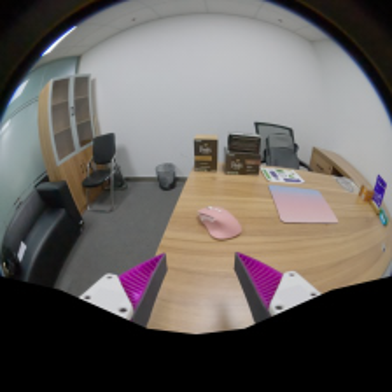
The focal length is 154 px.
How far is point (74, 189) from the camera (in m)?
1.39
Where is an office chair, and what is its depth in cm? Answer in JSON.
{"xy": [275, 140], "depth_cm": 117.6}
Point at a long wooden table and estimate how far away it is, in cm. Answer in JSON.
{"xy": [263, 237], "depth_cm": 34.6}
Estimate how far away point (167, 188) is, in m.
1.88
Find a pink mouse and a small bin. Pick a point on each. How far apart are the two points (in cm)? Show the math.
Pink mouse: at (219, 223), depth ~ 37.9 cm
Small bin: at (167, 175), depth ~ 180.2 cm
Offset in the image plane ~ 50.9 cm
Depth offset = 180.2 - 37.9 = 142.3 cm
Total distance = sqrt(offset in the image plane**2 + depth offset**2) = sqrt(50.9**2 + 142.3**2) = 151.1 cm
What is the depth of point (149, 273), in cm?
11.2
